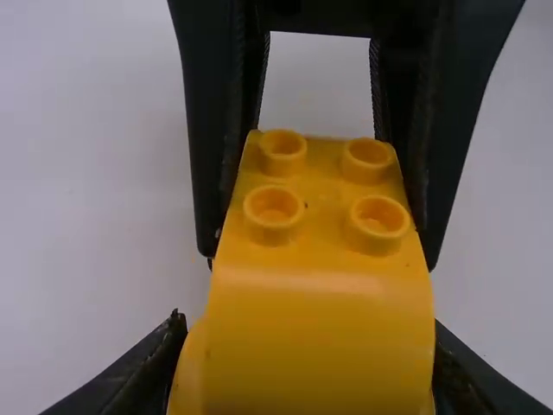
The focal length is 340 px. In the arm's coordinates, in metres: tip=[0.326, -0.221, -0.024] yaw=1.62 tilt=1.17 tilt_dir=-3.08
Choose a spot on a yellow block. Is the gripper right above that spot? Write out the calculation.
Yellow block: pixel (315, 324)
Spot straight below the gripper: (285, 333)
Error right in the image ≈ 0.006 m
Error up in the image ≈ -0.015 m (measured parallel to the ground, though from here the point appears above the landing spot)
Image right, in the arm's axes = (cos(yaw), sin(yaw)) = (cos(1.62), sin(1.62)) = (-0.049, 0.999)
Image up, in the arm's axes = (-sin(yaw), cos(yaw)) = (-0.999, -0.049)
Move = error right * image right + error up * image up = 0.006 * (-0.049, 0.999) + (-0.015) * (-0.999, -0.049) = (0.015, 0.007) m
Target = tip + move = (0.326, -0.221) + (0.015, 0.007) = (0.341, -0.214) m
Distance to move = sqrt(0.015^2 + 0.007^2) = 0.017 m
Lined up (within 0.02 m)? 0.017 < 0.02, so yes
